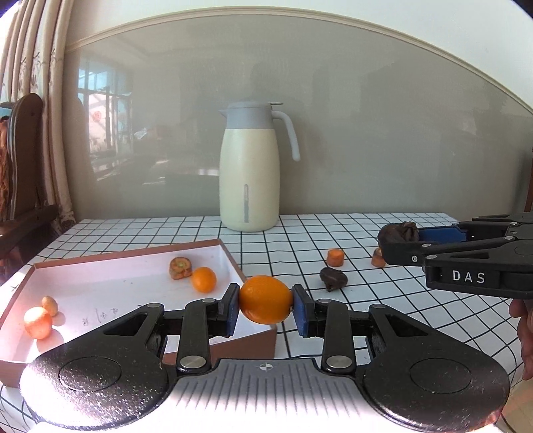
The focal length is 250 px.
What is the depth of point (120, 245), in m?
0.449
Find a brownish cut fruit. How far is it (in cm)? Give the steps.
Pixel: (180, 267)
Edges: (180, 256), (180, 279)
Span in pixels = 279 - 256 = 23 px
Actual span: about 3.4 cm
Distance = focal length * actual span / span in pixels = 250 * 3.4 / 23 = 37.0 cm
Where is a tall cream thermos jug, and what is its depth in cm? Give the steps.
Pixel: (249, 170)
Edges: (258, 231), (260, 101)
Span in pixels = sqrt((260 - 258)^2 + (231 - 101)^2) = 130 px
Actual span: about 26.6 cm
Distance = focal length * actual span / span in pixels = 250 * 26.6 / 130 = 51.2 cm
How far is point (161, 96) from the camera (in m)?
0.527
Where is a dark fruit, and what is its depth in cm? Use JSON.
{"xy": [333, 277], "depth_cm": 33.2}
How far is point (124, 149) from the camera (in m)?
0.564
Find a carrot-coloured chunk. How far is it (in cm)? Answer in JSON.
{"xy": [335, 258], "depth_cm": 39.4}
